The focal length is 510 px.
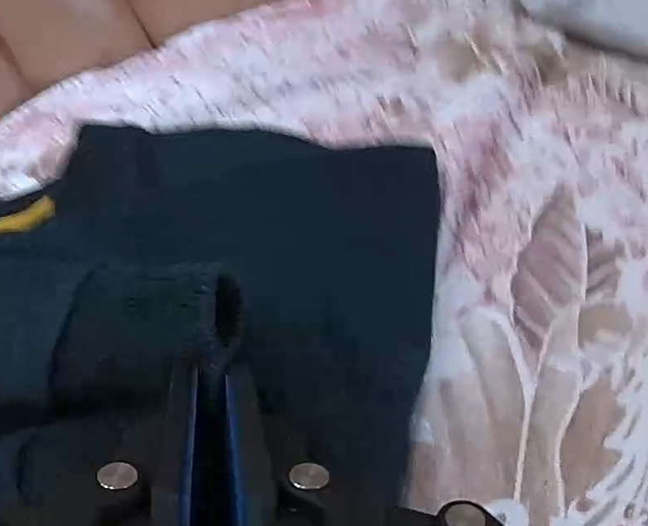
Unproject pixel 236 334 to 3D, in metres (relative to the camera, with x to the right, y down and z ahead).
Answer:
(-0.021, 0.017, 0.120)

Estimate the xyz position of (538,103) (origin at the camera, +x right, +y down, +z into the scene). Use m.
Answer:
(0.088, -0.061, 0.183)

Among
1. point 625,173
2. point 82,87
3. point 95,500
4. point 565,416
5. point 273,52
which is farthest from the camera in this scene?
point 82,87

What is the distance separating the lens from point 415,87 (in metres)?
0.209

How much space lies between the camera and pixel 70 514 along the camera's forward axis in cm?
6.1

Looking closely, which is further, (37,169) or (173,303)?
(37,169)

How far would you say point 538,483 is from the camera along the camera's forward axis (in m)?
0.110

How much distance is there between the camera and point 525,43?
206 mm

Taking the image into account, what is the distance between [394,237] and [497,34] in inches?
5.52

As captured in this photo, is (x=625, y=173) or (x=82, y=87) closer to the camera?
(x=625, y=173)

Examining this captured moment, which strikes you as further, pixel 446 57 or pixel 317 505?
pixel 446 57

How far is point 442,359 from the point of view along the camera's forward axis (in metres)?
0.136

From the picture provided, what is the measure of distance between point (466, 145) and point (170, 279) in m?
0.117

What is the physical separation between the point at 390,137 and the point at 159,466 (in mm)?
152

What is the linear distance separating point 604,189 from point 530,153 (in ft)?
0.101

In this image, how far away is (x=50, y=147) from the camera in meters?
0.270

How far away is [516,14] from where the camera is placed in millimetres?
221

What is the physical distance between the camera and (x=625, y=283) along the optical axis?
0.134 meters

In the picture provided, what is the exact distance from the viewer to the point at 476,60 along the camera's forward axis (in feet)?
0.682

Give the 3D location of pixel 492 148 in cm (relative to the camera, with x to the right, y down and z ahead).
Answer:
(6.3, -4.0, 17.5)

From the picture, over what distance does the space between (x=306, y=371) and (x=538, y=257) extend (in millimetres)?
79

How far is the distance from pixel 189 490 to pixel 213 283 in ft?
0.199

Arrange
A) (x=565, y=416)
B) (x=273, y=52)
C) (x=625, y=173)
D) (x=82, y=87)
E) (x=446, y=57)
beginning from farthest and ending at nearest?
(x=82, y=87), (x=273, y=52), (x=446, y=57), (x=625, y=173), (x=565, y=416)
